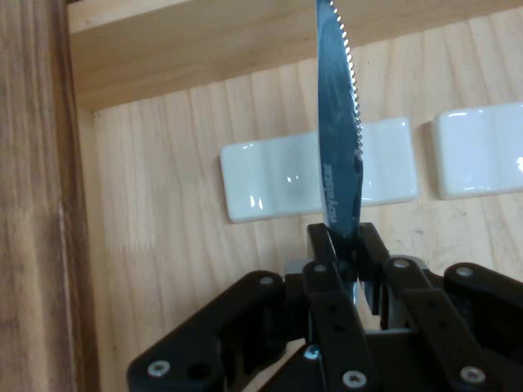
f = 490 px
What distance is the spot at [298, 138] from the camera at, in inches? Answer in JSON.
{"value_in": 10.3}
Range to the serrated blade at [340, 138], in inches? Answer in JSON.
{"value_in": 7.0}
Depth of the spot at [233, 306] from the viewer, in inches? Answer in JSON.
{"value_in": 5.1}
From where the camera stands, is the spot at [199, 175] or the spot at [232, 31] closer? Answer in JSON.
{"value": "spot at [232, 31]"}
